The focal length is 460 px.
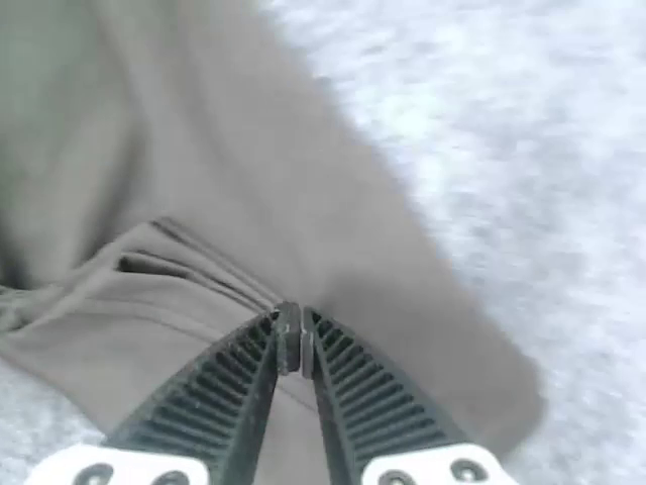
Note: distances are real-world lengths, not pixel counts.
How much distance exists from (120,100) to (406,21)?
0.10 meters

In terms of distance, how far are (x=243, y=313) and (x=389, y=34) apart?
0.11 metres

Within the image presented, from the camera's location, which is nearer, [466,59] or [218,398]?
[218,398]

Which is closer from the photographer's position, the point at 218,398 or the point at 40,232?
the point at 218,398

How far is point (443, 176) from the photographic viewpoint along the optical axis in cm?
16.6

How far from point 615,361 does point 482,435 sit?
6.6 centimetres

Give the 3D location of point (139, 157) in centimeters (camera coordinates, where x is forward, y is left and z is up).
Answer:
(14.9, 5.8, 2.6)

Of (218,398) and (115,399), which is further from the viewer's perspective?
(115,399)

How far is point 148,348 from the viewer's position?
15.9 cm

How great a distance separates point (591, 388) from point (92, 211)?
20.7cm

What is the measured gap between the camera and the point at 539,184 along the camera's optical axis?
17.2cm

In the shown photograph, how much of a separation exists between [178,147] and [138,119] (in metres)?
0.01

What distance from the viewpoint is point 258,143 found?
0.486ft

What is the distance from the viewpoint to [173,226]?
0.504ft

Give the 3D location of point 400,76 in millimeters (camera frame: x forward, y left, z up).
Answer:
(158, -28, 55)

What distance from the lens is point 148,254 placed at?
15.3cm

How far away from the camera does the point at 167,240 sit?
6.00 inches

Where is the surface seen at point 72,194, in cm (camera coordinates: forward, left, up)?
(14.9, 7.9, 1.4)

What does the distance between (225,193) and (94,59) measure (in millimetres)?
57

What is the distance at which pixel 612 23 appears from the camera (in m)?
0.16

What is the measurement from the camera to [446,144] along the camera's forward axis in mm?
164
